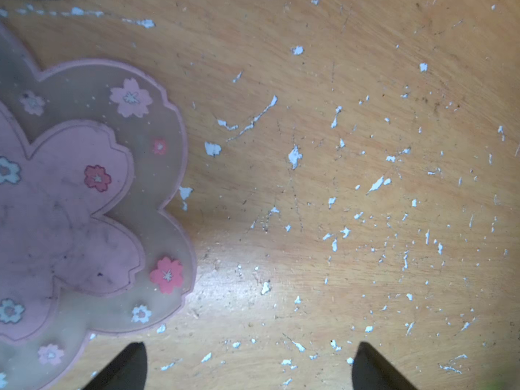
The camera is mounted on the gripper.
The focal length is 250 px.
on the wrist cam picture how far up or down is the pink blossom coaster at (18, 214) from where the fingers aim
Give it in centimetres. No need to be exact. Leave out the unit. Use signs: + is up.
Answer: 4
How far is the pink blossom coaster at (18, 214) displaced sideways from the gripper fingers? Give it in centimetres. No need to be exact. Leave out the unit. Count left as positive.
Answer: 9
what depth is the pink blossom coaster at (18, 214) at
Give it in centimetres. No need to be exact. Leave out the unit.
Answer: 10
